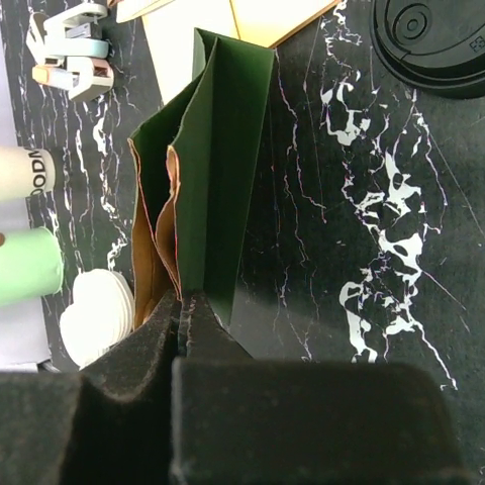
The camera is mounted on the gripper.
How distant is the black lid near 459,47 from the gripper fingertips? 17.0 cm
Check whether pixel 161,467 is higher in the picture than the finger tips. no
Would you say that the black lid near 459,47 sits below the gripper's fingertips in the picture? no
